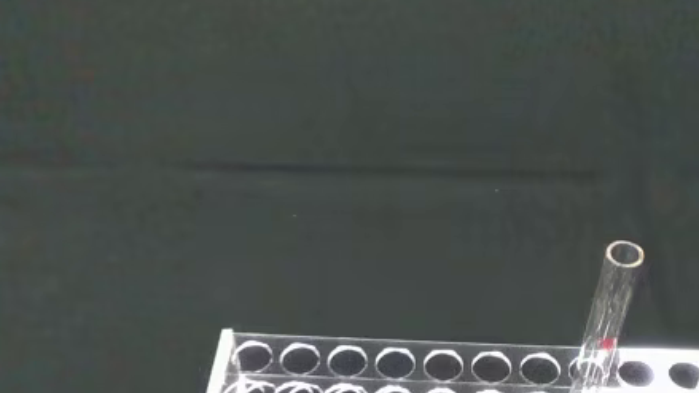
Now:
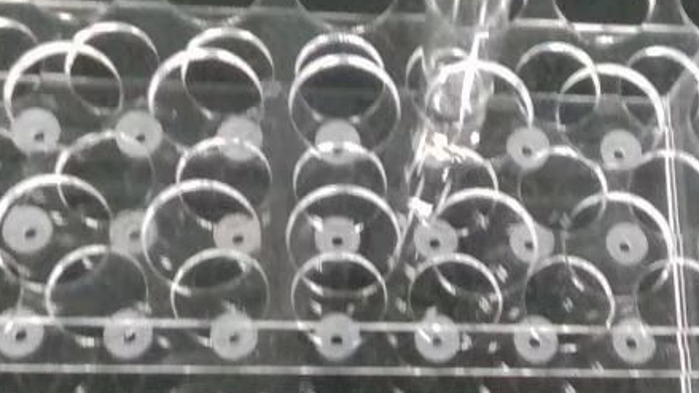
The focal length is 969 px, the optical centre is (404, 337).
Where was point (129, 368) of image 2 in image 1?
out of view
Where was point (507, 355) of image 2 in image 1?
out of view
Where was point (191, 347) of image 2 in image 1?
out of view
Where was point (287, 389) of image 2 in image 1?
out of view
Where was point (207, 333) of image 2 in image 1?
out of view
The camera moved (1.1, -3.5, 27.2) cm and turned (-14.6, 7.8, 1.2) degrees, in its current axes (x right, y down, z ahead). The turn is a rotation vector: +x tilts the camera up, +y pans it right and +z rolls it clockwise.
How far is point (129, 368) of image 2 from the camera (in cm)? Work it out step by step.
Match in image 1: out of view, so can't triangulate
Depth ≈ 22.7 cm
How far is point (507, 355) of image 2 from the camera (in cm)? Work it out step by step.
Match in image 1: out of view, so can't triangulate
Depth ≈ 23.7 cm
